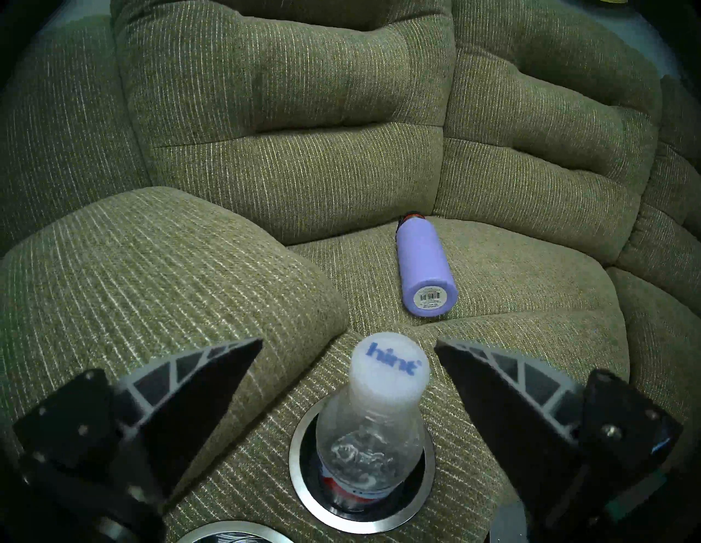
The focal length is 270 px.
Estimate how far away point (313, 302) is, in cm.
21.9
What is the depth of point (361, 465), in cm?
13.3
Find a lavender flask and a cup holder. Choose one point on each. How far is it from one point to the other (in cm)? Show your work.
Lavender flask: at (422, 273), depth: about 35.0 cm
Cup holder: at (303, 488), depth: about 16.4 cm
Gap in the image plane: about 19.5 cm
Depth gap = 35.0 - 16.4 = 18.6 cm
Distance = sqrt(gap in the image plane^2 + depth gap^2) = sqrt(19.5^2 + 18.6^2) = 26.9 cm
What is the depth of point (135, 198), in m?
0.29
